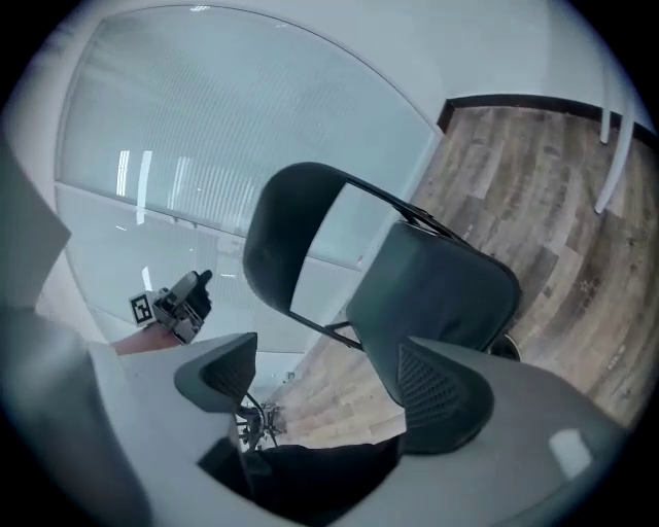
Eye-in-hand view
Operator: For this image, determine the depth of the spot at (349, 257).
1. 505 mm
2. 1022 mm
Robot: 2
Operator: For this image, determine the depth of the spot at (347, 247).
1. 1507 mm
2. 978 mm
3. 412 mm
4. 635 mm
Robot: 2
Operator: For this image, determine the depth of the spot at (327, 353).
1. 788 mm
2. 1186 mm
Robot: 2
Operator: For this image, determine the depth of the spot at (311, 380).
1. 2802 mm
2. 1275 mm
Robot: 2
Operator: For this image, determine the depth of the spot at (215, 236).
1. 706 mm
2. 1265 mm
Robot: 1
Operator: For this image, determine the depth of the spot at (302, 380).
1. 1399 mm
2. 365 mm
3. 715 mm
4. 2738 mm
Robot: 1
